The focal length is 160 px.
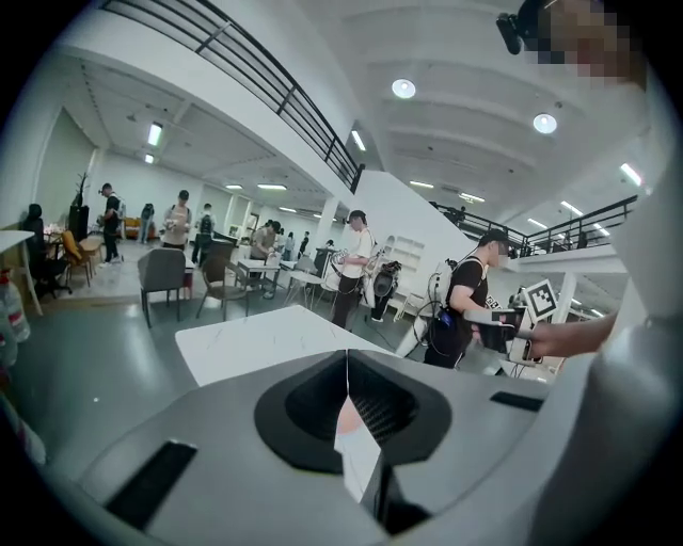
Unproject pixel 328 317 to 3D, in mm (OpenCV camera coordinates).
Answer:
(-266, 786, 2745)

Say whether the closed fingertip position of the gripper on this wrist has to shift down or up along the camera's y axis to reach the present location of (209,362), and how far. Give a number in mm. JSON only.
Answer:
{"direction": "down", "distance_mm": 221}

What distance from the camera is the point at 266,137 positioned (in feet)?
5.804

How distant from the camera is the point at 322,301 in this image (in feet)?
11.181

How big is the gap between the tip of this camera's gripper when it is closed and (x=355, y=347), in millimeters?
715

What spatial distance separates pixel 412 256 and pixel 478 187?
5631 millimetres

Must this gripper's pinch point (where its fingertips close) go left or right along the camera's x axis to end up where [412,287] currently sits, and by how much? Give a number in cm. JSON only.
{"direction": "right", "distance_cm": 165.4}

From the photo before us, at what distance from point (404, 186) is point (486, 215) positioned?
20.418 feet

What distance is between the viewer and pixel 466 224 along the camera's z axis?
4725 millimetres

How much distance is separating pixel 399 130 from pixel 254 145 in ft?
16.434

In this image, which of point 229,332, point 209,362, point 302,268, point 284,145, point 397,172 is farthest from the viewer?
point 397,172

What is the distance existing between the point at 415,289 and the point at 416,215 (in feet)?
6.129

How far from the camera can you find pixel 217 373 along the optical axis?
1.144 feet

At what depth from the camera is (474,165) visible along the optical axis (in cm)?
440.1

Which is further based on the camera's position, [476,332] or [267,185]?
[267,185]

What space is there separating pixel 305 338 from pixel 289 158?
2815mm

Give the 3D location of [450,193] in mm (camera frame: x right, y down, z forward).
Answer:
(5516, -4059, 6917)

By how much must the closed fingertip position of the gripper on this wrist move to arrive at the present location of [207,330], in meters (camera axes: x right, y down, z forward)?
(-0.523, 0.166, 0.377)

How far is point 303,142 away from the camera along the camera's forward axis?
234.6 cm

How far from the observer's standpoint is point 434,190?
7.319 meters

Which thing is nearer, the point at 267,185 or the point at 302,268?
the point at 302,268

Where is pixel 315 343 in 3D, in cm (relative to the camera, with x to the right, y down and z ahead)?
(-12.5, 32.0, 67.9)

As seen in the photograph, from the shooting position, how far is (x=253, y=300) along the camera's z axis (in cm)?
245.4

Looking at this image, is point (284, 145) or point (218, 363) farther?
point (284, 145)

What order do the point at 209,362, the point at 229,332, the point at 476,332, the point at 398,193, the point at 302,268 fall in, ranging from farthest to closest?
the point at 398,193
the point at 302,268
the point at 229,332
the point at 209,362
the point at 476,332

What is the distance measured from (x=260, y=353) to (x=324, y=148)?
162.12 inches

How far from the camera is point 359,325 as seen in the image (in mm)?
2824
